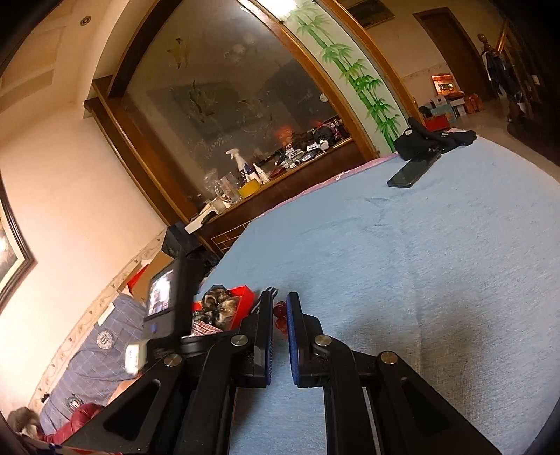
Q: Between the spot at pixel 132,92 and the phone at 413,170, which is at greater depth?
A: the spot at pixel 132,92
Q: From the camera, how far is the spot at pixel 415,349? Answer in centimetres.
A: ~15.2 cm
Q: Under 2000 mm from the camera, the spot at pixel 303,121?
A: yes
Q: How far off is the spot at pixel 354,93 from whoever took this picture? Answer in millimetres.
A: ~720 mm
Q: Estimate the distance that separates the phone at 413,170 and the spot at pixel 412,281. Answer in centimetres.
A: ~32.1 cm
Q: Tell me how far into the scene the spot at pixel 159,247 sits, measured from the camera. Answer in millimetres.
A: ~1701 mm
